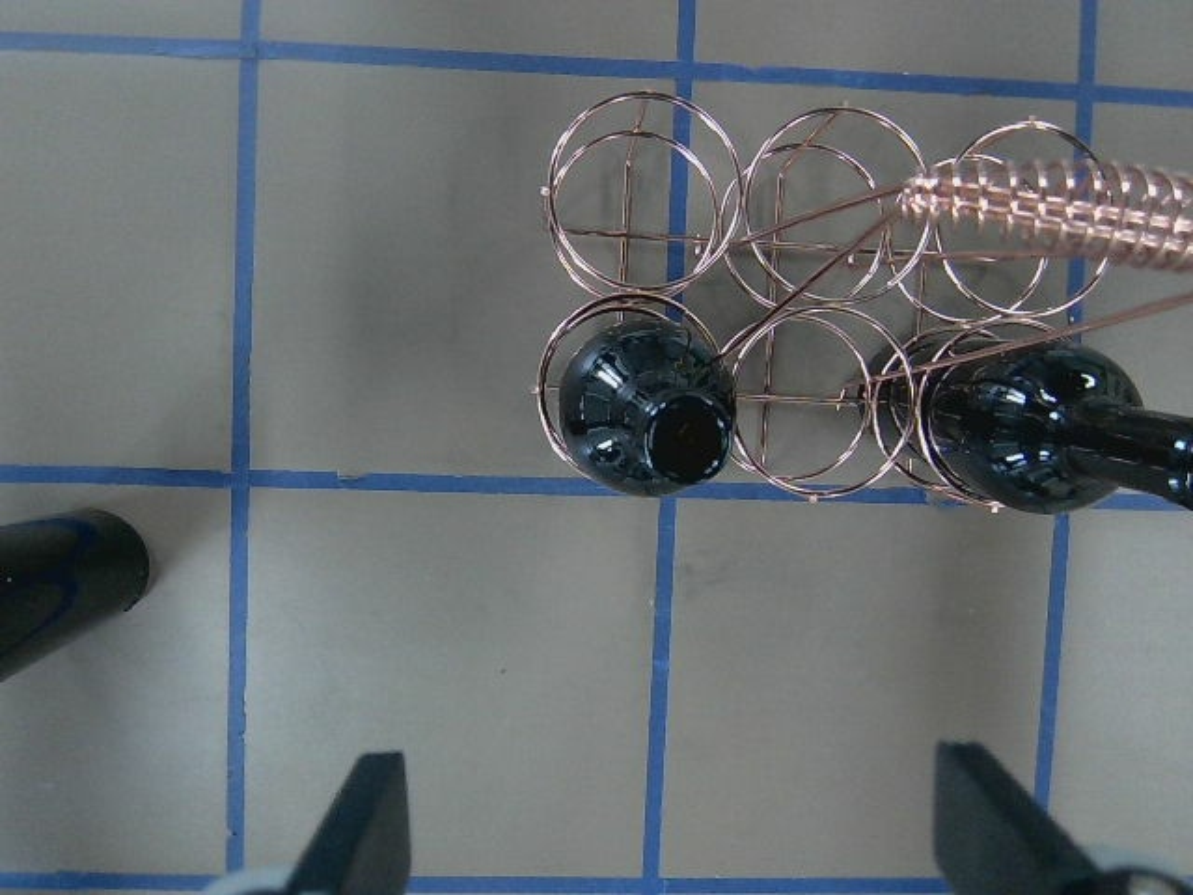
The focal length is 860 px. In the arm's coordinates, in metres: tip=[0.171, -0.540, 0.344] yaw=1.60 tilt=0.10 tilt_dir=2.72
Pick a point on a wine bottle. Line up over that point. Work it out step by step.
Wine bottle: pixel (619, 381)
Where the gripper would land: (598, 547)
Gap right in the image ≈ 0.002 m
Gap up in the image ≈ 0.083 m
Image right, in the arm's axes = (cos(yaw), sin(yaw)) = (cos(1.60), sin(1.60)) = (-0.029, 1.000)
Image up, in the arm's axes = (-sin(yaw), cos(yaw)) = (-1.000, -0.029)
Move = gap right × image right + gap up × image up = 0.002 × (-0.029, 1.000) + 0.083 × (-1.000, -0.029) = (-0.083, 0.000) m
New position = tip + move = (0.171, -0.540) + (-0.083, 0.000) = (0.088, -0.540) m
Length of the move = √((-0.083)² + 0.000²) = 0.083 m
Lined up already (within 0.02 m)? 0.083 ≥ 0.02, so no
